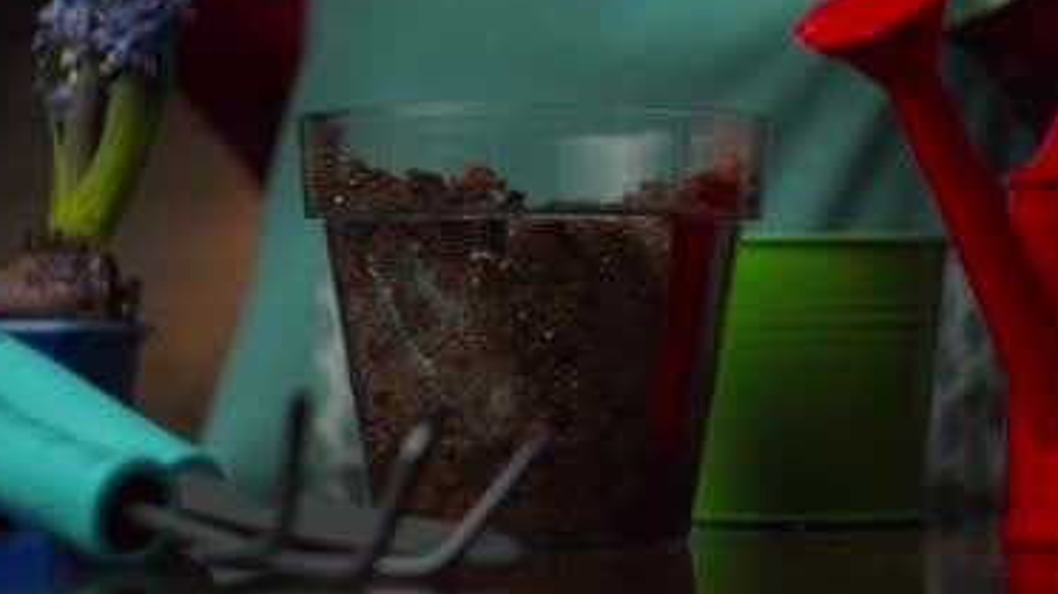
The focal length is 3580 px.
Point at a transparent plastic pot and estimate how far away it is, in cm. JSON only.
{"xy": [538, 297], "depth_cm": 121.2}
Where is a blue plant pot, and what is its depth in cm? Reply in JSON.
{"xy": [55, 342], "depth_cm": 135.7}
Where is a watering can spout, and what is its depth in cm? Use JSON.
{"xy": [951, 171], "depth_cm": 119.3}
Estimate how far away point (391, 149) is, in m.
1.246
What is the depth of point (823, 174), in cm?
170.9
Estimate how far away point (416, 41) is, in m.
1.712
